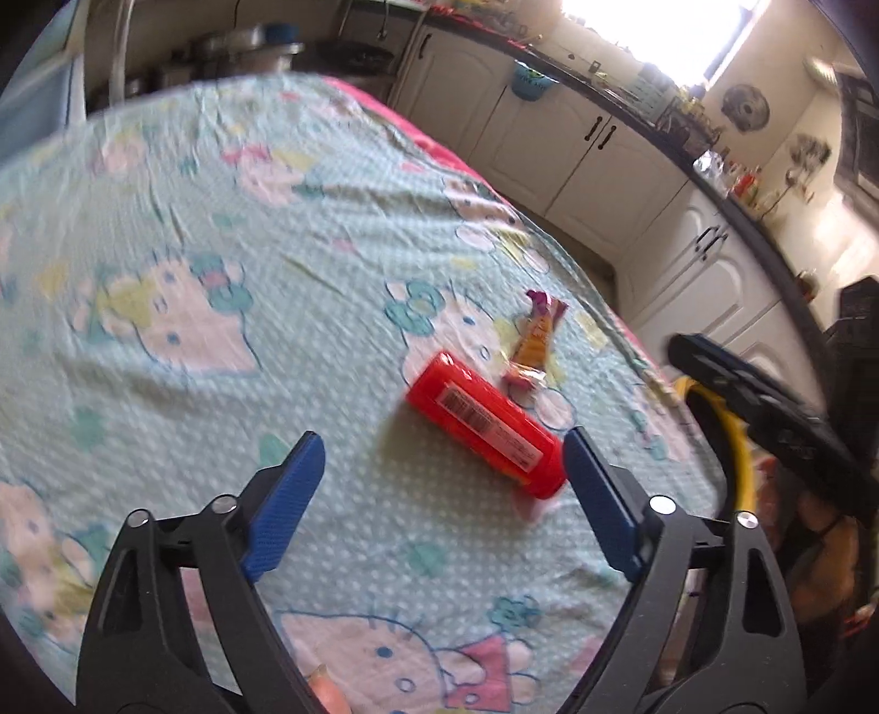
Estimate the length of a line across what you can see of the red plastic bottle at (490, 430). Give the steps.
Actual size ≈ 2.9 cm
Edges: (475, 451), (512, 402)
Size in the image = √((512 - 475)² + (451 - 402)²) = 61 px
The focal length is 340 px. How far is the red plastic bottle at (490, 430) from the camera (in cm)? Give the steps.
Distance = focal length × actual size / size in the image = 340 × 2.9 / 61 = 16.2 cm
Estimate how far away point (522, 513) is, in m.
0.158
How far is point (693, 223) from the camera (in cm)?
89.5
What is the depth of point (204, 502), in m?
0.104
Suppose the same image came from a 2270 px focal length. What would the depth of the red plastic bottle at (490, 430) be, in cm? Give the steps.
Distance = focal length × actual size / size in the image = 2270 × 2.9 / 61 = 107.9 cm
